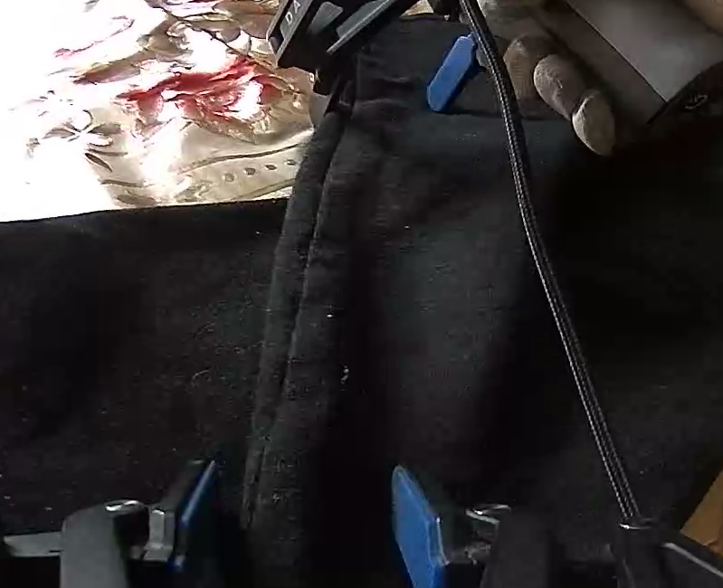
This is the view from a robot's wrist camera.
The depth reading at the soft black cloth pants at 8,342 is 7 inches.
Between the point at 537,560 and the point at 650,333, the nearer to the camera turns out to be the point at 537,560.
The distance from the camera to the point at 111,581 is 3 inches.
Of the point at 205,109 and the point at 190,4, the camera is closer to the point at 205,109.
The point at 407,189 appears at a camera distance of 8 inches.
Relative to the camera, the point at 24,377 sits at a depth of 7 inches.
